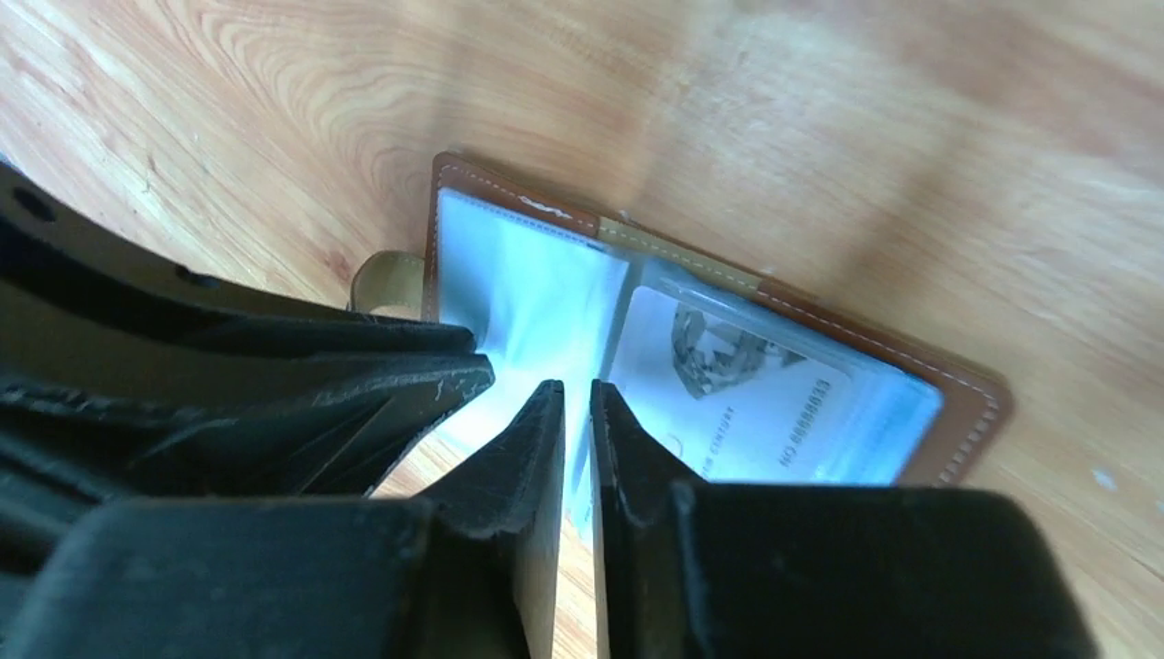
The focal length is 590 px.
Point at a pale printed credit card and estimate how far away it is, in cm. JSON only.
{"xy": [737, 401], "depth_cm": 15.1}
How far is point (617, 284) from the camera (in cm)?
16.0
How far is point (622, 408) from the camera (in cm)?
12.0
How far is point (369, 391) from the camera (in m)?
0.15
